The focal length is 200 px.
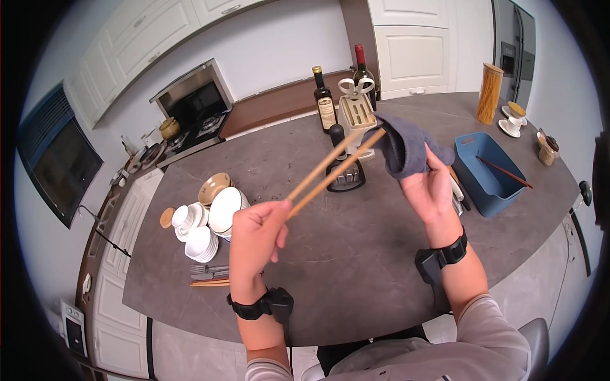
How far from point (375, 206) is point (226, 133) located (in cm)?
125.0

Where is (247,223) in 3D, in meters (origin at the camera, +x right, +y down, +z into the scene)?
(-0.078, 0.051, 0.224)

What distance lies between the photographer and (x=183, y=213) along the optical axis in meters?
0.556

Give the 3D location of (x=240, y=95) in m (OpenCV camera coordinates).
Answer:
(-0.668, -0.803, 1.617)

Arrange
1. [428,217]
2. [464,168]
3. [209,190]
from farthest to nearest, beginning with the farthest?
1. [209,190]
2. [464,168]
3. [428,217]

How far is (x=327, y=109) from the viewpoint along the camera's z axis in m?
0.657

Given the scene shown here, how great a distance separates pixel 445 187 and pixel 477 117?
725 mm

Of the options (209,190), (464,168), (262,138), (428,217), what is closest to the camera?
(428,217)

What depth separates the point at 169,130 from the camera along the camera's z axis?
1.362 m

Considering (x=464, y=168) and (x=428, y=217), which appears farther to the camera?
(x=464, y=168)

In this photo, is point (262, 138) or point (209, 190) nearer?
point (209, 190)

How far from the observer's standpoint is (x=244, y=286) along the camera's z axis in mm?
220

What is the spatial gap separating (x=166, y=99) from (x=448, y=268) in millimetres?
2373

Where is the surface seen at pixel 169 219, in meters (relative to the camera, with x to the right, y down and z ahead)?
(-0.580, 0.156, 0.631)

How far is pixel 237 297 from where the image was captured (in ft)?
0.735

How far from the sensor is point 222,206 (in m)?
0.423

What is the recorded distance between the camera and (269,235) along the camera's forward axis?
0.235 m

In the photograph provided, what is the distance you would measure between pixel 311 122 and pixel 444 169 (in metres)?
0.689

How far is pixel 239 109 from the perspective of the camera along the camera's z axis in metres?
1.525

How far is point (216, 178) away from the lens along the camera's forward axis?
1.981ft

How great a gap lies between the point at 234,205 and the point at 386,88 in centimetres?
112.9

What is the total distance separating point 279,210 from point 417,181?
0.214m
